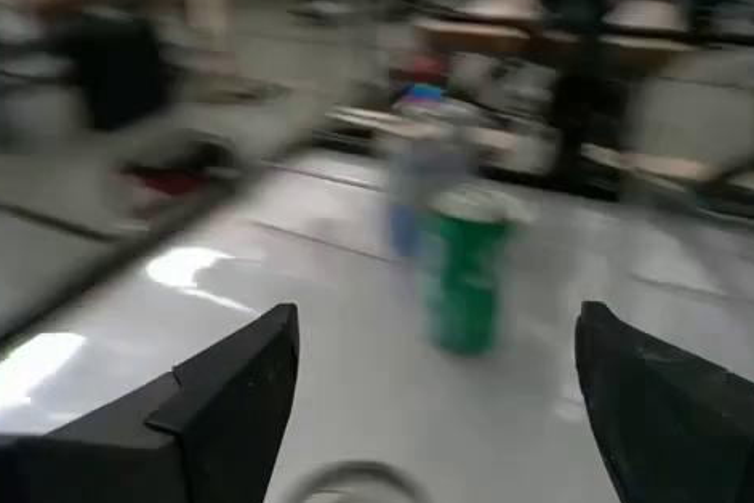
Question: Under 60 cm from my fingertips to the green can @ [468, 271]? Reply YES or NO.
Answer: YES.

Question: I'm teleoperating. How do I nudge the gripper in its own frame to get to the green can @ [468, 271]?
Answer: 4.1 cm right, then 8.6 cm down, then 23.3 cm forward.

